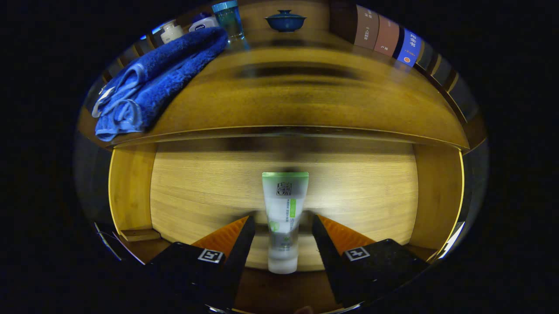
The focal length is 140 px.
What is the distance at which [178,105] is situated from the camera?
77mm

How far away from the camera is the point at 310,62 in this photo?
0.084m

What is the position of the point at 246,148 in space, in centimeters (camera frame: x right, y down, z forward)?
(-5.1, -2.3, 19.6)

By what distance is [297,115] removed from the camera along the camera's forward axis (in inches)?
2.67

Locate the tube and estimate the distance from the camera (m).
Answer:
(284, 218), 0.127 m

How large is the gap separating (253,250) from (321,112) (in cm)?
20.0

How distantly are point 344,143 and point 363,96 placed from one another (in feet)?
0.418

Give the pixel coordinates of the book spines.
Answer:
[386, 37]

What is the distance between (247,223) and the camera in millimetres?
133

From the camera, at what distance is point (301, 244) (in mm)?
159

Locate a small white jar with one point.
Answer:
(203, 22)

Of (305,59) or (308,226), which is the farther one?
(308,226)

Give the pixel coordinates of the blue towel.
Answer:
(153, 82)

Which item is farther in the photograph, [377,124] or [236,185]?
[236,185]

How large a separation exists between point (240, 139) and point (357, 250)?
203 mm

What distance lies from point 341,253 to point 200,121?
0.129m

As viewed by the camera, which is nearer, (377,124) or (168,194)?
(377,124)

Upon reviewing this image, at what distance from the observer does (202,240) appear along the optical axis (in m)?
0.084

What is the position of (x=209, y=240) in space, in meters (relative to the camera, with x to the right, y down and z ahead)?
(-0.058, 0.071, 0.086)

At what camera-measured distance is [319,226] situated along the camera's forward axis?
0.127m

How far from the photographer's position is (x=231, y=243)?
0.287ft
